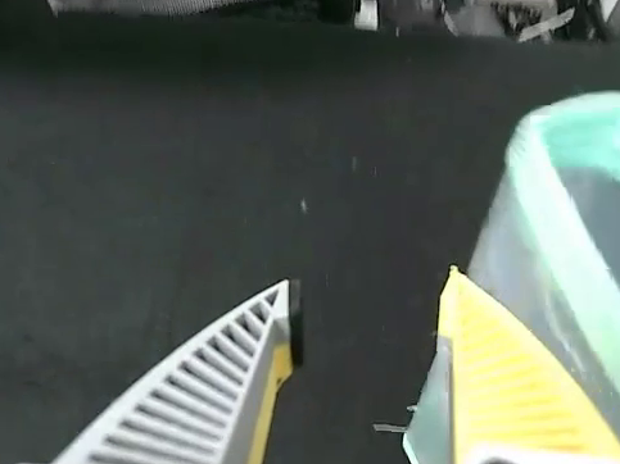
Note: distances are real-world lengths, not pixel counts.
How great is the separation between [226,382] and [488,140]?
35.2 cm

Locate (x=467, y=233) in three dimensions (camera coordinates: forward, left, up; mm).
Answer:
(360, -98, -1)

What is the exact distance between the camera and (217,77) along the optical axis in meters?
0.44

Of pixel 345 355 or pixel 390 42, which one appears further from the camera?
pixel 390 42

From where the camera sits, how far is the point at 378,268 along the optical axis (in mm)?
343

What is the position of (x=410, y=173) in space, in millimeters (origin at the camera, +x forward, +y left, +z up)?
(389, -67, 39)

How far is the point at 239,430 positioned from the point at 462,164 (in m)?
0.33

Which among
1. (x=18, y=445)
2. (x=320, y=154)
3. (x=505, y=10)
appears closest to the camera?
(x=18, y=445)

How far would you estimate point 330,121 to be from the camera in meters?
0.42

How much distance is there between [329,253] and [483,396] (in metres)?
0.26

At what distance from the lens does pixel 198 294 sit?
0.33m

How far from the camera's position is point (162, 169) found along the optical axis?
0.39m

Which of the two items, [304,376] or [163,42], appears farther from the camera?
[163,42]

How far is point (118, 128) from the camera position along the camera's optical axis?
1.340ft

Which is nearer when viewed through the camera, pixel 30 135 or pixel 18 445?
pixel 18 445

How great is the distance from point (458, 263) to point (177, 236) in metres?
0.17

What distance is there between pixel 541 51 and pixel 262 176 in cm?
26.5

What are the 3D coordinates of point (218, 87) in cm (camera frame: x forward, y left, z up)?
(43.6, 6.8, 10.8)

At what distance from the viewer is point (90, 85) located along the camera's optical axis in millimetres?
434

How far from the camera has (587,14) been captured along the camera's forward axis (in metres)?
1.74

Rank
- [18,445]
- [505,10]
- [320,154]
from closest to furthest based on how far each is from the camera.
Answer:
1. [18,445]
2. [320,154]
3. [505,10]

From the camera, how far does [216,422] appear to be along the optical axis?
0.308ft
